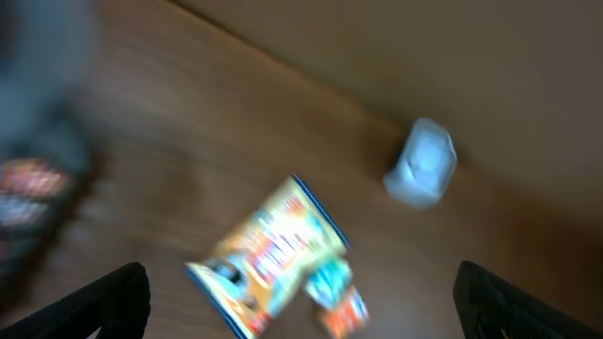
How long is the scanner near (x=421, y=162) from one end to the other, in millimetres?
161 millimetres
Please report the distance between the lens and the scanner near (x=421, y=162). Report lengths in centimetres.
55.7 centimetres
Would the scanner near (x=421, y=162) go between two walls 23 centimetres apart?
Yes
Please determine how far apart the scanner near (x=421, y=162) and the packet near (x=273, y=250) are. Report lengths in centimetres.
30.8 centimetres
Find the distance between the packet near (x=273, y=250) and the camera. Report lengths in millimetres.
463 millimetres
